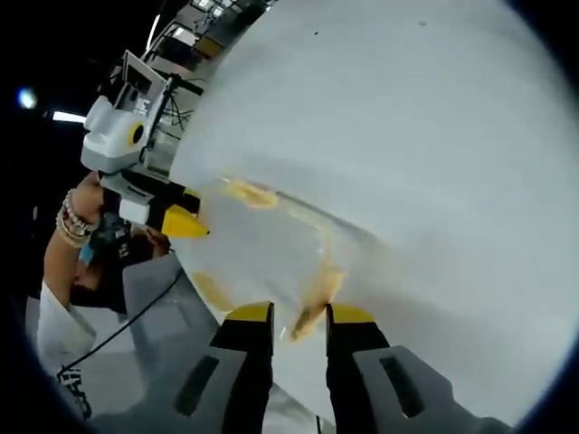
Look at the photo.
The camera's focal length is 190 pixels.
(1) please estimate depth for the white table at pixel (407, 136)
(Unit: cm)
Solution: 15.2
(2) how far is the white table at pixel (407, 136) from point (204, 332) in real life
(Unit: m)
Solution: 0.430
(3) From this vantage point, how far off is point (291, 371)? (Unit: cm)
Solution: 19.0
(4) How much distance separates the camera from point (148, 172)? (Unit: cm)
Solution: 18.9
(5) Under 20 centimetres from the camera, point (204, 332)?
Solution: No
